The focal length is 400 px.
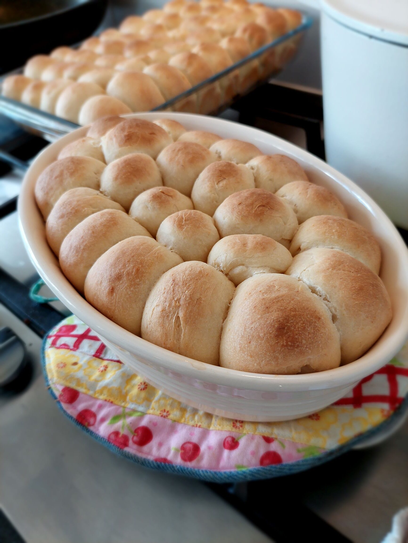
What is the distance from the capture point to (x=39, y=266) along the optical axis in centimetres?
39

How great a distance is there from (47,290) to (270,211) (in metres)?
0.38

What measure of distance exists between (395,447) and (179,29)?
38.3 inches

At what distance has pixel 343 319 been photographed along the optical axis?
1.04ft

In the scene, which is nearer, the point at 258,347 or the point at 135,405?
the point at 258,347

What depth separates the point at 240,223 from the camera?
0.38 meters

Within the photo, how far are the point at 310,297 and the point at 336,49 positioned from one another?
0.97 ft

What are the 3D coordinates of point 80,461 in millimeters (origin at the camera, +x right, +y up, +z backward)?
(-131, -203, -428)

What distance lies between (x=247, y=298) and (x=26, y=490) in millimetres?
310

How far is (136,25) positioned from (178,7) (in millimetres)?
124

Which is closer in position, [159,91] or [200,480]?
[200,480]

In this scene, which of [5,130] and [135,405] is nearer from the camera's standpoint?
[135,405]

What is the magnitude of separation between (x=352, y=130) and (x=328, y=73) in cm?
8

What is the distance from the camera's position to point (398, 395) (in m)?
0.39

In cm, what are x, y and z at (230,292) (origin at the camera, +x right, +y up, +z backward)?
(2, -2, -35)

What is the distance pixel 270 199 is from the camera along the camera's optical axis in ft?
1.28

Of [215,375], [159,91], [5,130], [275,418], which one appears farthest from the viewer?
[5,130]

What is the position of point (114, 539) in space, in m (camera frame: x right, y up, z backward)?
(-0.08, -0.25, -0.38)

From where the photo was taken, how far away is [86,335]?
0.48 meters

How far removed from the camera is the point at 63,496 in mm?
406

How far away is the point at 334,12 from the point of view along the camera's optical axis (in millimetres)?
416

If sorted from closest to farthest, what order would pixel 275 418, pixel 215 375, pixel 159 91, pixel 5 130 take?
1. pixel 215 375
2. pixel 275 418
3. pixel 159 91
4. pixel 5 130

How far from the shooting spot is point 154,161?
0.47 metres
